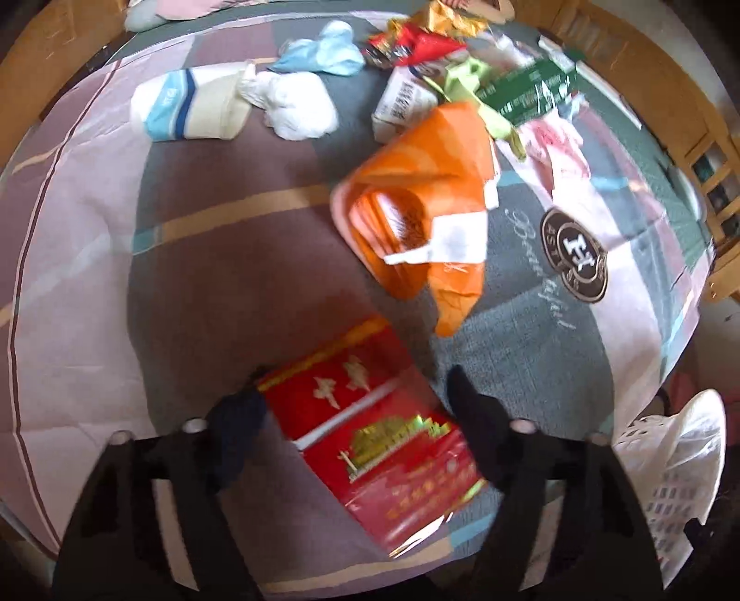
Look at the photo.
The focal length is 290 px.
| farther one between the red carton seen at 370,430 and the point at 382,308 | point at 382,308 |
| the point at 407,220 camera depth (cm) | 9.0 |
| depth to the point at 387,259 (cm) | 10.7 |
| range to the point at 493,267 (cm) | 15.1 |
| measured depth of the point at 357,90 (cm) | 19.7 |
| the point at 263,467 distance from lens (cm) | 10.2 |
| camera-to-point at 465,152 distance (cm) | 10.3 |
